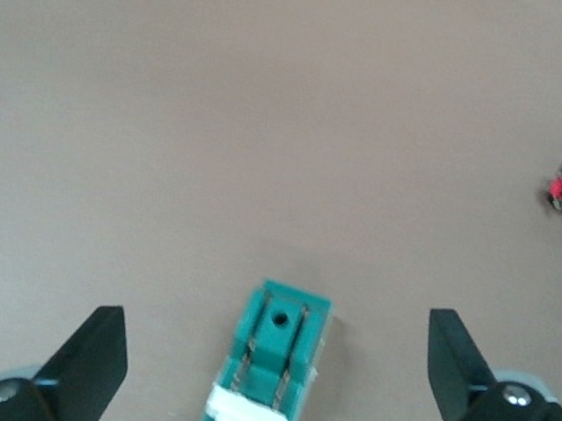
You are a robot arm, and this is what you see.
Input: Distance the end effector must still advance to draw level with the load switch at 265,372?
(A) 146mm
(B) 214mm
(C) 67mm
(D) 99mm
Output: (D)
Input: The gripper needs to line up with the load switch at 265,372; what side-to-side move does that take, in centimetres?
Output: left 1.3cm
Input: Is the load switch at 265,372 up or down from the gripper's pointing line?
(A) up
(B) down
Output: (B)
